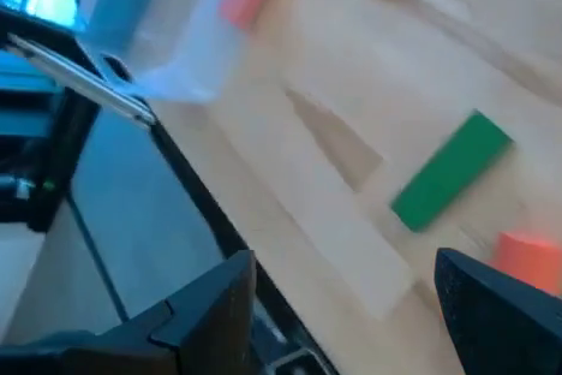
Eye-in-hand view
Query: The red-orange block at (531, 260), left or right of the fingertips, and how much in millimeters? A rough figure will do.
Result: right by 94
Query: How far is it, along the gripper's heading, from the fingertips to the red-orange block at (531, 260) in millimeters? A rough figure will do.
Result: 68
